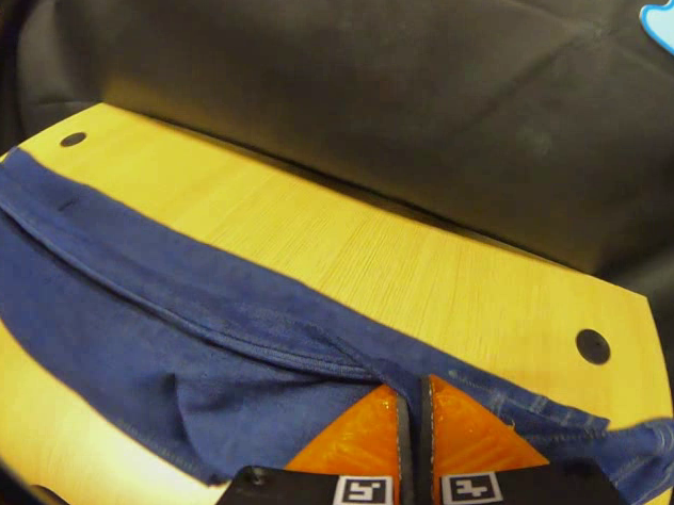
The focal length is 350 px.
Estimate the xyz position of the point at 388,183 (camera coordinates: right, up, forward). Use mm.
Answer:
(65, 100, 427)

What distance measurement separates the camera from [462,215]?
1.391 ft

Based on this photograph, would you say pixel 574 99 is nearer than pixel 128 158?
Yes

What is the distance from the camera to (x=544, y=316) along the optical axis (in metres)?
0.349

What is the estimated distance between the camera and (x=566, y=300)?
37.1 centimetres

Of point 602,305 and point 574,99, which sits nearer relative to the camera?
point 574,99

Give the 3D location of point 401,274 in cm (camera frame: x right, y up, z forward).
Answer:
(7.1, -2.8, 37.7)

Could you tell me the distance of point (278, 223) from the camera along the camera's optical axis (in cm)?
40.9

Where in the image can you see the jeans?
(137,322)

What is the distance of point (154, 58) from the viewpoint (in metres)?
0.402

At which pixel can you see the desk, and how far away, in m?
(394, 269), 0.383 m

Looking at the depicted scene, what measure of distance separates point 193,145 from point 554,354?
606 mm

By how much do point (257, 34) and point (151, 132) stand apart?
299 millimetres

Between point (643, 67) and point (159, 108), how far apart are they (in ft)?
2.264

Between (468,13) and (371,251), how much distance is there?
0.322m

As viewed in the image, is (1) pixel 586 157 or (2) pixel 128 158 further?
(2) pixel 128 158

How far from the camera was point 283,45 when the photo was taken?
0.338 meters

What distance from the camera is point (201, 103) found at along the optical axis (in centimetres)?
44.1

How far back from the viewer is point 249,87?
0.395 m
